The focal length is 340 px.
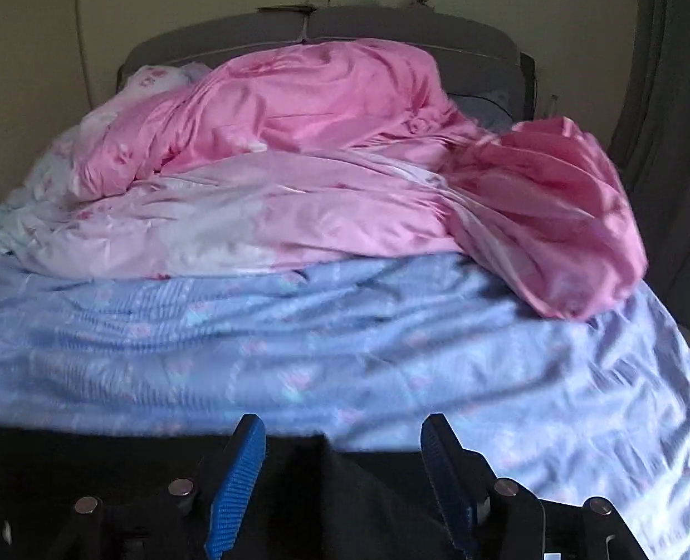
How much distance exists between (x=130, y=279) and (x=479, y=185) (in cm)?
43.3

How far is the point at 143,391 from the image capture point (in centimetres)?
24.7

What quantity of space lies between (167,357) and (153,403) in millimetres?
43

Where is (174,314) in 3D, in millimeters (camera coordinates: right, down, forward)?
(-179, 32, 327)

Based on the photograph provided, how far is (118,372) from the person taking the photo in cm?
25.3

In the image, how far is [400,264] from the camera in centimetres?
38.0

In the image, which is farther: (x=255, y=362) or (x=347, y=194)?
(x=347, y=194)

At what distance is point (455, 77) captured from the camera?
109.3 centimetres

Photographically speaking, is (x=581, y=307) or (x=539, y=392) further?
(x=581, y=307)

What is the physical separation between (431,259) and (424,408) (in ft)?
0.589

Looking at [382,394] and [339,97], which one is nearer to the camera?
[382,394]

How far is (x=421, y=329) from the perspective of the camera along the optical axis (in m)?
0.328

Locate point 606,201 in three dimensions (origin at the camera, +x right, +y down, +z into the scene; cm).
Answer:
(27.0, -9.2, 27.5)

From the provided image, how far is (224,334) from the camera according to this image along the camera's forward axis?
0.311 metres

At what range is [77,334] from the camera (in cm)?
28.8

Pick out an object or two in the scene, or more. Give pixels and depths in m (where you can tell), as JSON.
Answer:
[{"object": "grey headboard", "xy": [394, 28]}, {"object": "duvet", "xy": [338, 128], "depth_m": 0.525}, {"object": "bedsheet", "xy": [338, 345], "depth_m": 0.304}, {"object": "pants", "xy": [88, 467], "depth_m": 0.197}]

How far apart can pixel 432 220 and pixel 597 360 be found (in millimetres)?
252

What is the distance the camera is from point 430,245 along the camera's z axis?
1.249ft
